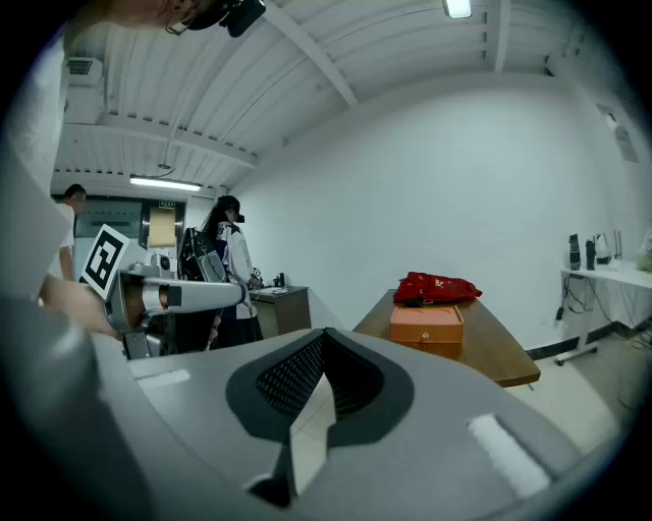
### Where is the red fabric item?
It is lying on top of the orange box.

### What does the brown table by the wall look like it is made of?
Its top looks like it is made of wood.

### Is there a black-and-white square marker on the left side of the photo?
Yes, there is a black-and-white square marker on the left.

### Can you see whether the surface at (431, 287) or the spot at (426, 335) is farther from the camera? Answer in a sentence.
The surface at (431, 287) is more distant.

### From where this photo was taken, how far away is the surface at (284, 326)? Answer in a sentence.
I'd estimate 1.47 m.

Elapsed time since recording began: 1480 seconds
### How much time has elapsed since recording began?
1480 seconds

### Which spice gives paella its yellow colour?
Saffron

